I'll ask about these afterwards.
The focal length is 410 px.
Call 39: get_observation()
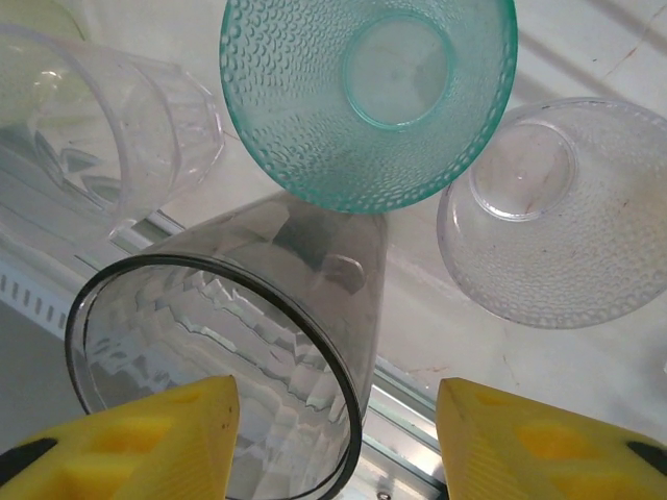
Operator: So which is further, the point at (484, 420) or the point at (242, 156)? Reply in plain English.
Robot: Ranking the point at (484, 420) and the point at (242, 156) by depth, the farther comes out as the point at (242, 156).
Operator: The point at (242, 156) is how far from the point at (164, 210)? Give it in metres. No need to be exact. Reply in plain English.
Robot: Measured point to point, the point at (164, 210) and the point at (242, 156) are 0.07 meters apart.
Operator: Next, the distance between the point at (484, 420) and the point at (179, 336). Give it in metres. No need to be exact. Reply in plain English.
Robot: The straight-line distance between the point at (484, 420) and the point at (179, 336) is 0.09 meters.
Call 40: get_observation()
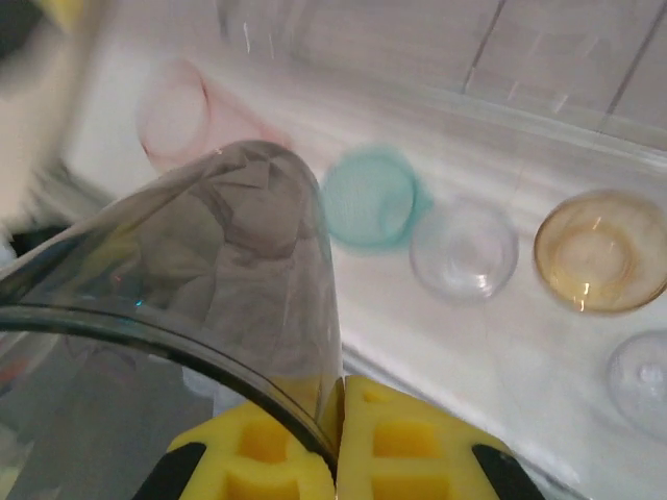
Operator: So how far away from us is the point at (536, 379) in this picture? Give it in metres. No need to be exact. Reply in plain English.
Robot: The camera sees the point at (536, 379) at a depth of 0.32 meters.
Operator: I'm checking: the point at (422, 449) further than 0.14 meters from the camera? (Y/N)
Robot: N
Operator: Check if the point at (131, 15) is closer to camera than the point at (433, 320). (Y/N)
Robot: N
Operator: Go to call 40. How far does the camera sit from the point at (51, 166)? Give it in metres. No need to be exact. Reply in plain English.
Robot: The distance from the camera to the point at (51, 166) is 0.72 meters.
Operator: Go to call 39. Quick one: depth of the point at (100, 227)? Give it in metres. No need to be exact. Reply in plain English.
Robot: Looking through the camera, the point at (100, 227) is about 0.27 meters away.
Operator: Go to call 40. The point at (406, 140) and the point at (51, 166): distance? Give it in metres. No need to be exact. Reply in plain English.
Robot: Measured in 3D, the distance from the point at (406, 140) to the point at (51, 166) is 0.66 meters.
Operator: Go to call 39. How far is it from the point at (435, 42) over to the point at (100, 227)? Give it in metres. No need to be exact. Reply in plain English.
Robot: The direct distance between the point at (435, 42) and the point at (100, 227) works out to 0.23 meters.
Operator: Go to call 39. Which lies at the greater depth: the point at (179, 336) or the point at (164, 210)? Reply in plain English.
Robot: Between the point at (179, 336) and the point at (164, 210), the more distant from the lens is the point at (164, 210).
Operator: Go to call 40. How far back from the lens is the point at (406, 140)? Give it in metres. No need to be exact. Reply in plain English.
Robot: The camera sees the point at (406, 140) at a depth of 0.39 meters.
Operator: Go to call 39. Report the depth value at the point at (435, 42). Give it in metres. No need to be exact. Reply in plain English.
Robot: The point at (435, 42) appears at a camera distance of 0.18 meters.
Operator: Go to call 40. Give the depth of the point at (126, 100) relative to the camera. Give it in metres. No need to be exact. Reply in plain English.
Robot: Looking through the camera, the point at (126, 100) is about 0.60 meters away.
